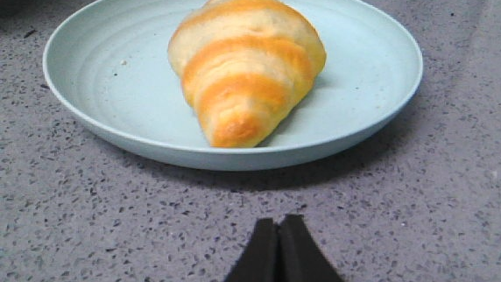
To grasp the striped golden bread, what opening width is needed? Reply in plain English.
The true width of the striped golden bread is 3.0 inches.
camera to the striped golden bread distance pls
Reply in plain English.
Seen from the camera, the striped golden bread lies at a depth of 8.3 inches.
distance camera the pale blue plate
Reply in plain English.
From where the picture was taken, the pale blue plate is about 9.9 inches away.
